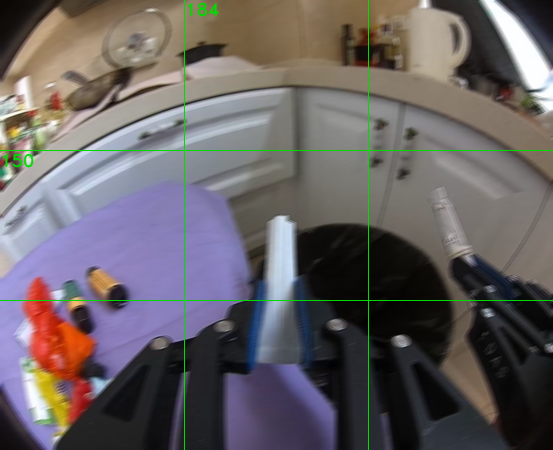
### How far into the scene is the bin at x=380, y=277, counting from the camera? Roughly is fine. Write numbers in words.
Three hundred thirty-one millimetres

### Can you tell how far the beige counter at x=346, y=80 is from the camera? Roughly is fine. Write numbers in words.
Three hundred seventy-seven millimetres

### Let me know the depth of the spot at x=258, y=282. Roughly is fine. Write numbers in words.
One hundred twelve millimetres

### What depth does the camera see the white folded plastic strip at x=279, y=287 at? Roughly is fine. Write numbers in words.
One hundred fourteen millimetres

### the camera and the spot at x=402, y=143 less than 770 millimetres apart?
Yes

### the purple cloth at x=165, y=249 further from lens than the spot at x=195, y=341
Yes

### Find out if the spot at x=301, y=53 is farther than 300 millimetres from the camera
Yes

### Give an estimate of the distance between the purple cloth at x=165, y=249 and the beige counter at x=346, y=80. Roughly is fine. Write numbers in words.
Four hundred ninety-one millimetres

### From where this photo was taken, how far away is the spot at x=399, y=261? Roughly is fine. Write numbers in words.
Two hundred ninety-six millimetres

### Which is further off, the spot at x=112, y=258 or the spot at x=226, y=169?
The spot at x=226, y=169

